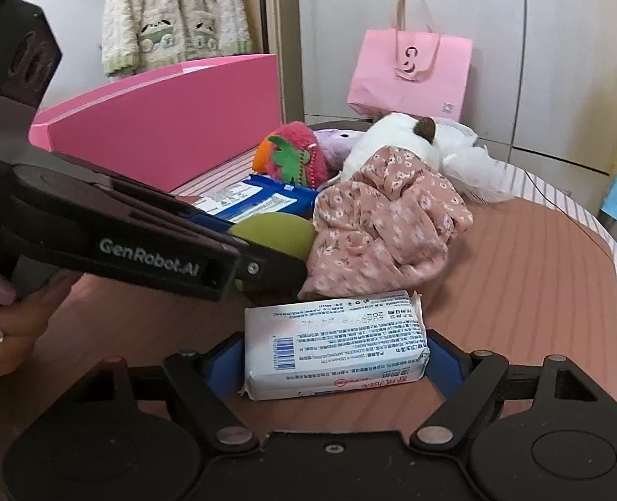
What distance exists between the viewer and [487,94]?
31.53 inches

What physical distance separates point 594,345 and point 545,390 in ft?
0.45

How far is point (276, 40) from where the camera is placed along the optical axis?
1.13m

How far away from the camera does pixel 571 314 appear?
16.2cm

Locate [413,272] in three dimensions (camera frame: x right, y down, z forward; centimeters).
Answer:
(4.9, 1.0, 15.4)

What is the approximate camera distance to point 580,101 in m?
0.65

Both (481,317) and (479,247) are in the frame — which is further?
(479,247)

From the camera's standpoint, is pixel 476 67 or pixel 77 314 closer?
pixel 77 314

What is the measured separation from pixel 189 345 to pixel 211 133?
24.5 cm

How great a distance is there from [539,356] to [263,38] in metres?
0.97

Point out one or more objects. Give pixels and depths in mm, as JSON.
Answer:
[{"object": "white plush", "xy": [393, 140], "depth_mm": 225}, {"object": "bed", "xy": [511, 285], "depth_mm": 186}, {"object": "white tissue pack", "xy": [336, 349], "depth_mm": 122}, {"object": "crumpled floral cloth", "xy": [384, 226], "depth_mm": 163}]

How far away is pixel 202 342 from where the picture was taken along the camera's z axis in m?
0.17

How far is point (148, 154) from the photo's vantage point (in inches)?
10.99

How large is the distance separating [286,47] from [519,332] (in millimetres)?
1330

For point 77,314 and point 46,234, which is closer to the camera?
point 46,234

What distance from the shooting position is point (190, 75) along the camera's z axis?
28.2 cm

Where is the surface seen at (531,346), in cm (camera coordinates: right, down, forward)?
(11.8, 5.1, 14.9)

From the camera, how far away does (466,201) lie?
27.1 cm
